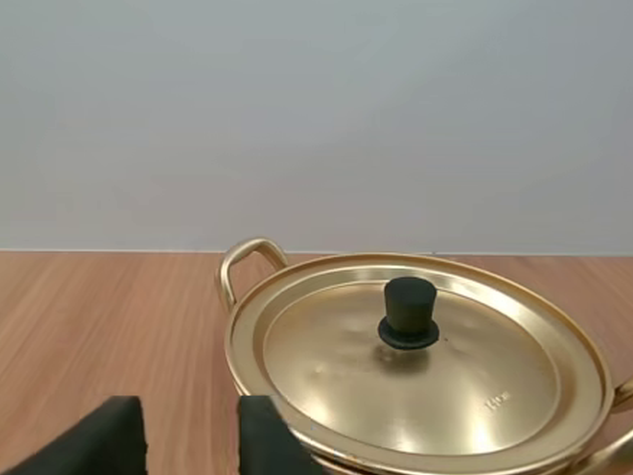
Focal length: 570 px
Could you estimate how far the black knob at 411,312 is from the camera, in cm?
24.4 cm
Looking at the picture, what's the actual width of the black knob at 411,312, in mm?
20 mm
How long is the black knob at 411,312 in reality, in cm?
3.3 cm
